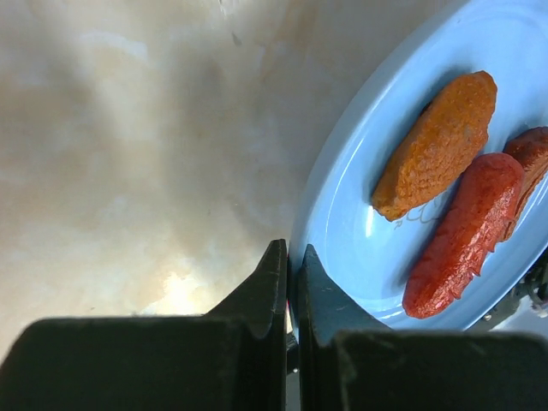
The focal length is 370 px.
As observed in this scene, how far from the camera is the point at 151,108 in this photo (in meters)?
0.14

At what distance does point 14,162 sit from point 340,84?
134mm

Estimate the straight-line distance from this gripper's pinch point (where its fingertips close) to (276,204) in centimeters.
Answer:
4.3

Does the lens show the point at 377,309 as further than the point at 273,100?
Yes

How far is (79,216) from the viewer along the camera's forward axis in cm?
14.8

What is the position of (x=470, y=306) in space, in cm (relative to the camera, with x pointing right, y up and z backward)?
(12.2, -6.2, -22.2)

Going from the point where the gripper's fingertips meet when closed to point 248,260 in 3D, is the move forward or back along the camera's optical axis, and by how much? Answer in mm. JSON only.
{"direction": "forward", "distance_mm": 47}

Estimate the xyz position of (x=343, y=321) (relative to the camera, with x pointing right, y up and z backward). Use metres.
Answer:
(0.014, -0.024, -0.075)

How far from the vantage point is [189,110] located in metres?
0.15

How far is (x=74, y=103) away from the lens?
0.13 metres

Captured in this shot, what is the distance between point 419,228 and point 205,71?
0.400 feet

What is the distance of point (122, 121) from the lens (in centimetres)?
13.9

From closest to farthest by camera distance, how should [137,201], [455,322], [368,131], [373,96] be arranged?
[373,96] → [368,131] → [137,201] → [455,322]

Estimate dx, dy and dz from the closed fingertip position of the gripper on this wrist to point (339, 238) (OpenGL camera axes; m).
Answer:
(0.019, 0.006, 0.000)

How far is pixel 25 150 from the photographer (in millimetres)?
130

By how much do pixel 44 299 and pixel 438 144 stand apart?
171 mm

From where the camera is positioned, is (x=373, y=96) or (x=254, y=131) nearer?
(x=373, y=96)

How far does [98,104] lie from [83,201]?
0.04 metres

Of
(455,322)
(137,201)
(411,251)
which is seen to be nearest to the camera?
(137,201)

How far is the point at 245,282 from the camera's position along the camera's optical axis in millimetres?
101

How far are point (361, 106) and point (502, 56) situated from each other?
3.33 inches

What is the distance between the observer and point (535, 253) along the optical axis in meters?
0.22

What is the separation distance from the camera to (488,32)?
0.14 m

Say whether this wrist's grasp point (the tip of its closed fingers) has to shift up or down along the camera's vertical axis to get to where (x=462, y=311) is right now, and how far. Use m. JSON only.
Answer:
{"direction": "down", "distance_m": 0.046}

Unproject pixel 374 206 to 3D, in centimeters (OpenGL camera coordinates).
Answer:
(4.1, -0.1, -15.0)

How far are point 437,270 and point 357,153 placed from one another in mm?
85

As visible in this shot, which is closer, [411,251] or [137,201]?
[137,201]
